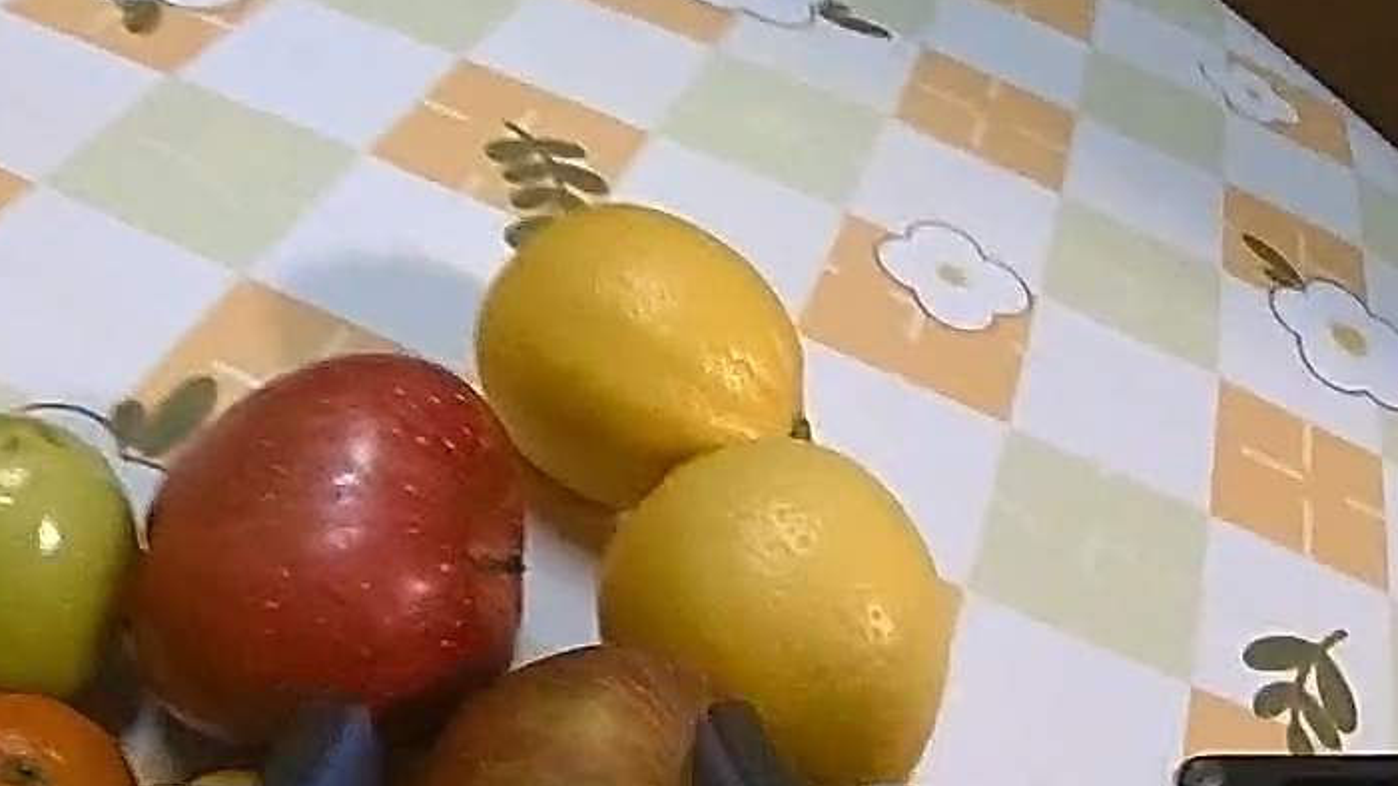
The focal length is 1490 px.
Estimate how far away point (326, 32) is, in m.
0.350
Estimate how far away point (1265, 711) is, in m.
0.259
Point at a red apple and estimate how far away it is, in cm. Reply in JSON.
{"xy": [336, 541], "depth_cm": 18.3}
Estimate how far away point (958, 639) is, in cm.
25.5
